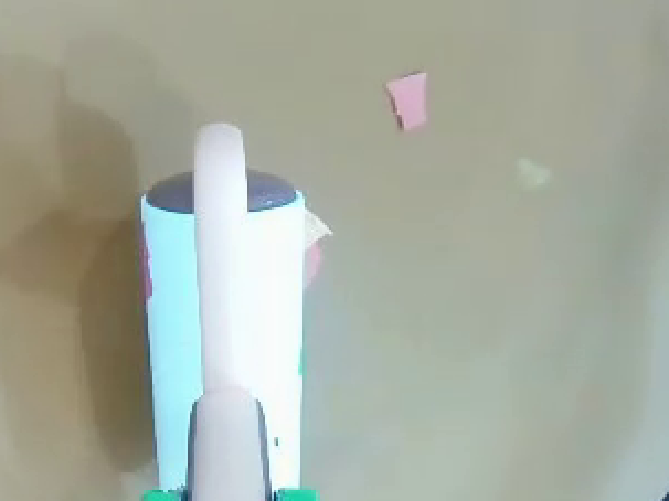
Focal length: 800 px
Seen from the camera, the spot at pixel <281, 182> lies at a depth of 20.7 cm.
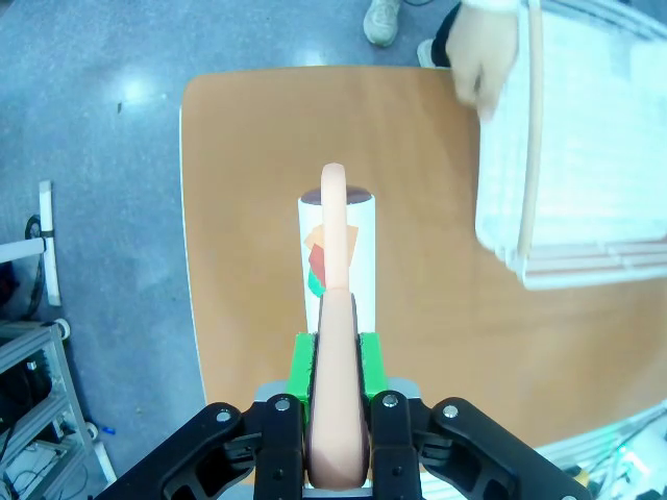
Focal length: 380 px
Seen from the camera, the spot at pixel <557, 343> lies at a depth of 50.8 cm.
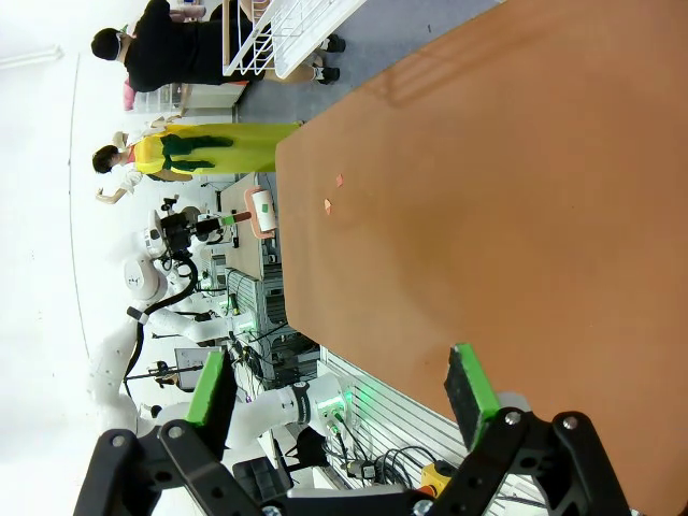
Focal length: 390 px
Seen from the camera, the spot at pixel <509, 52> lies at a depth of 40.4 cm.
